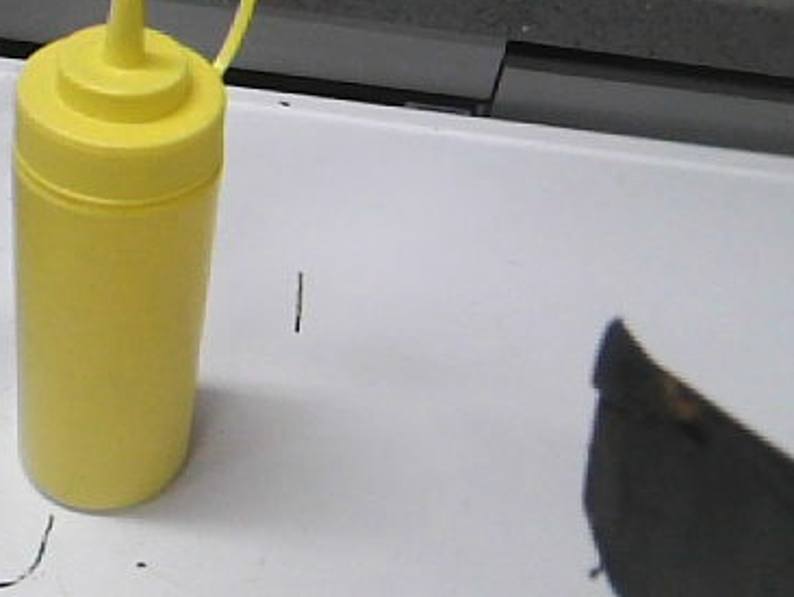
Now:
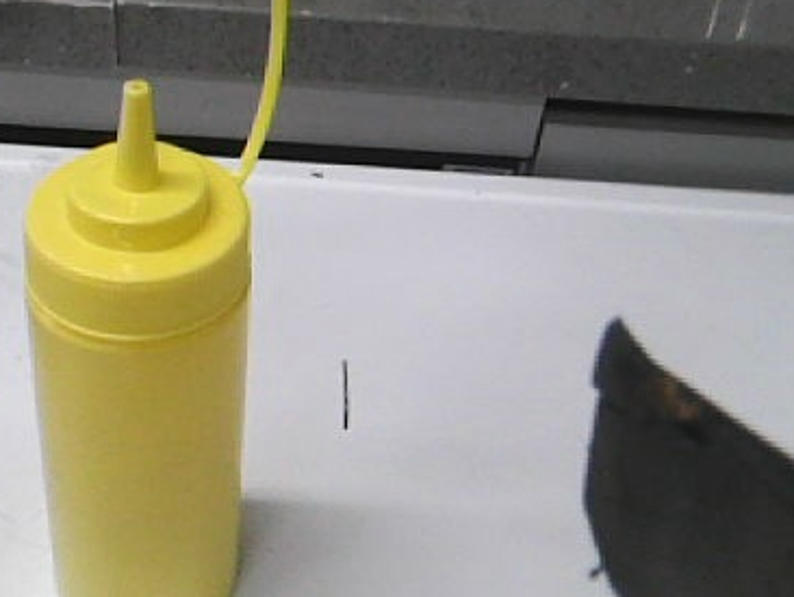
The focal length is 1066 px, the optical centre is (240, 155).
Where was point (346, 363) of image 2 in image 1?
[302, 275]
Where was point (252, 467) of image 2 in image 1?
[209, 357]
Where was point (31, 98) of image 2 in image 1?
[12, 10]
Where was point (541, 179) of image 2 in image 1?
[498, 120]
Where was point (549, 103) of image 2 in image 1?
[510, 46]
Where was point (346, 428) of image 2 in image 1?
[297, 332]
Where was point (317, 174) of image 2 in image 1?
[284, 103]
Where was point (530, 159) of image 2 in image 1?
[488, 101]
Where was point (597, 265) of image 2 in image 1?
[545, 200]
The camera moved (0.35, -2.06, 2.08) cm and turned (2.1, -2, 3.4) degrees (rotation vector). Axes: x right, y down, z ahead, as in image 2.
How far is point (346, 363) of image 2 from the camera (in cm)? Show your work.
In image 1: (302, 275)
Lens distortion: small
Without the rotation = (302, 275) rotated by (-2.1, 2, -3.4) degrees = (348, 310)
Shift in y = 310 - 363 = -53 px
Pixels from centre = 310 - 155 = 155 px
Depth = (focal length × move down - pixels from centre × move ahead) / shift = (1066 × (-2.06) - 155 × 2.08) / (-53) = (-2195.96 - 322.4) / (-53) = -2518.36 / (-53) = 47.5 cm
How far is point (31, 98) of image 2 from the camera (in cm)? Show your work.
In image 1: (12, 10)
Lens distortion: small
Without the rotation = (12, 10) rotated by (-2.1, 2, -3.4) degrees = (45, 63)
Shift in y = 63 - 98 = -35 px
Pixels from centre = 63 - 155 = -92 px
Depth = (focal length × move down - pixels from centre × move ahead) / shift = (1066 × (-2.06) - (-92) × 2.08) / (-35) = (-2195.96 - (-191.36)) / (-35) = -2004.6 / (-35) = 57.3 cm
